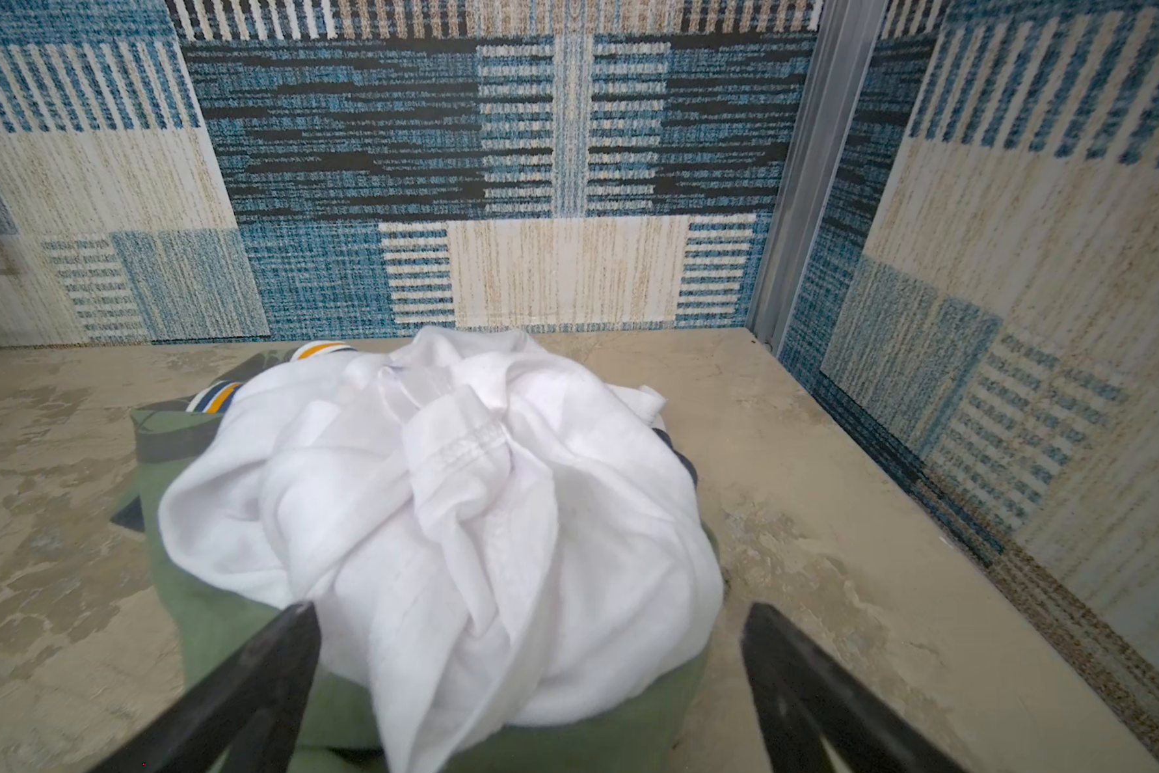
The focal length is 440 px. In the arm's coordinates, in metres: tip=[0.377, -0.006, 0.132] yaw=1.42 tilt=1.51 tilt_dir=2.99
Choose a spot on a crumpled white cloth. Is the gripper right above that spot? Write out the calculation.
Crumpled white cloth: at (454, 505)
Where the gripper would land: (525, 635)
Gap right in the image ≈ -0.018 m
Gap up in the image ≈ 0.024 m
Image right, in the arm's axes = (cos(yaw), sin(yaw)) = (cos(1.42), sin(1.42)) = (0.150, 0.989)
Image up, in the arm's axes = (-sin(yaw), cos(yaw)) = (-0.989, 0.150)
Move = gap right * image right + gap up * image up = -0.018 * (0.150, 0.989) + 0.024 * (-0.989, 0.150) = (-0.026, -0.014) m
Target = tip + move = (0.377, -0.006) + (-0.026, -0.014) = (0.351, -0.020) m
Distance to move = sqrt((-0.026)^2 + (-0.014)^2) = 0.030 m
Lined up (within 0.02 m)? 0.030 >= 0.02, so no
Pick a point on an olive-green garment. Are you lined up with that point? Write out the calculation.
Olive-green garment: at (216, 636)
Where the gripper would land: (525, 635)
Gap right in the image ≈ -0.092 m
Gap up in the image ≈ 0.021 m
Image right, in the arm's axes = (cos(yaw), sin(yaw)) = (cos(1.42), sin(1.42)) = (0.150, 0.989)
Image up, in the arm's axes = (-sin(yaw), cos(yaw)) = (-0.989, 0.150)
Move = gap right * image right + gap up * image up = -0.092 * (0.150, 0.989) + 0.021 * (-0.989, 0.150) = (-0.035, -0.088) m
Target = tip + move = (0.377, -0.006) + (-0.035, -0.088) = (0.342, -0.094) m
Distance to move = sqrt((-0.035)^2 + (-0.088)^2) = 0.095 m
Lined up (within 0.02 m)? 0.095 >= 0.02, so no
